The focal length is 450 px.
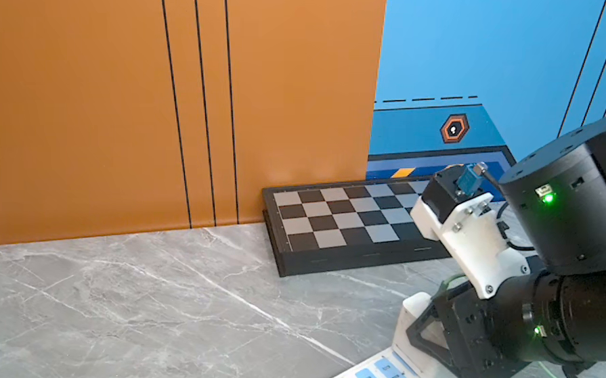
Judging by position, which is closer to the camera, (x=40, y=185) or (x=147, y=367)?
(x=147, y=367)

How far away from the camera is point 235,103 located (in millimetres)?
630

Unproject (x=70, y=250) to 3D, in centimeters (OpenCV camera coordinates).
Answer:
(-31.5, 8.0, 60.5)

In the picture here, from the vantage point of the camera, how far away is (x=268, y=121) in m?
0.652

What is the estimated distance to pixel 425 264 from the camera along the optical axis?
0.608m

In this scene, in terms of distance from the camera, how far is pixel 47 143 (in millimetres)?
595

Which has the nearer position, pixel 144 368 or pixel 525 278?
pixel 525 278

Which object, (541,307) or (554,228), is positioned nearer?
(554,228)

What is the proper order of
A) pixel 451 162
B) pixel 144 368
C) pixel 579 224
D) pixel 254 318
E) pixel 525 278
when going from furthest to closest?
pixel 451 162 > pixel 254 318 > pixel 144 368 > pixel 525 278 > pixel 579 224

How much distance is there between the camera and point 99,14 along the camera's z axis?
55.1cm

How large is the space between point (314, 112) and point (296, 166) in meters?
0.079

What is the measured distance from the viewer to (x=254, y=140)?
0.659 m

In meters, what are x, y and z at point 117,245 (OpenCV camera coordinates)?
(-0.256, 0.074, 0.617)

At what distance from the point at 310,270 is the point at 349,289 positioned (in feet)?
0.183

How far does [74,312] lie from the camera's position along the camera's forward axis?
505 millimetres

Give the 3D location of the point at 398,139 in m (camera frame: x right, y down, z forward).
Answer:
(0.143, -0.066, 0.711)

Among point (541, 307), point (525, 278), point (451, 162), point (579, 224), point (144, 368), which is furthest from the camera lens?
point (451, 162)

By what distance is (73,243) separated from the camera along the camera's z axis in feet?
2.026

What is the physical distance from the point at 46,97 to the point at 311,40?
0.336 m

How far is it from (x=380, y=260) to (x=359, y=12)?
0.296 m

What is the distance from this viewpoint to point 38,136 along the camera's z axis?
589mm

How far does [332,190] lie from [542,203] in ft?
1.504

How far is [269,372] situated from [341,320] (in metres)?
0.109
